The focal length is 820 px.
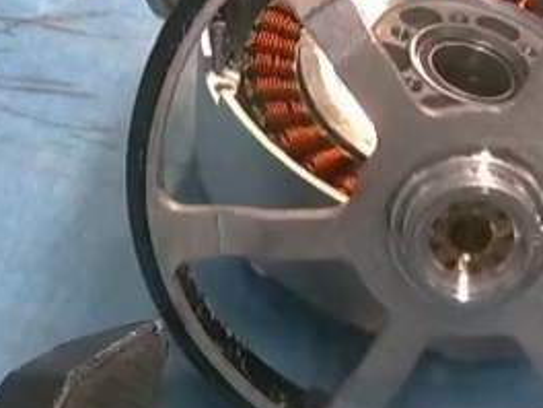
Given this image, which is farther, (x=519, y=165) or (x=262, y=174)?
(x=262, y=174)

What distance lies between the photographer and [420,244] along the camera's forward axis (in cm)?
9.3

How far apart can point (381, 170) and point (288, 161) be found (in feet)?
0.076

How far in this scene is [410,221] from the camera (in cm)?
9.2

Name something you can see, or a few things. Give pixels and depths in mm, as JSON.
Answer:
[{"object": "spoked rotor", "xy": [476, 217], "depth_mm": 91}]

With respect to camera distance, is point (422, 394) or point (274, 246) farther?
point (422, 394)

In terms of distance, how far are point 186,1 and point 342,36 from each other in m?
0.019

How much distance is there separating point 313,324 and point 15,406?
0.063 meters

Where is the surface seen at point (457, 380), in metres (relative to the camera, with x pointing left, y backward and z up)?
(-0.031, -0.131, -0.029)

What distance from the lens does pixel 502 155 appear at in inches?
3.49

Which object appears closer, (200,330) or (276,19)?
(200,330)

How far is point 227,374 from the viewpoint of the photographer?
0.114 metres

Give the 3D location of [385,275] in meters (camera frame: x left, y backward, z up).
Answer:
(-0.014, -0.096, -0.009)

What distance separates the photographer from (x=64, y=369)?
82 mm

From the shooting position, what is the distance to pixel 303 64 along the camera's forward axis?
139 mm

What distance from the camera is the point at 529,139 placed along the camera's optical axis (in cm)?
8.8

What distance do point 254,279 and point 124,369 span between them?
0.153ft

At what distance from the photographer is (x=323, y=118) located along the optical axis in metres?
0.131
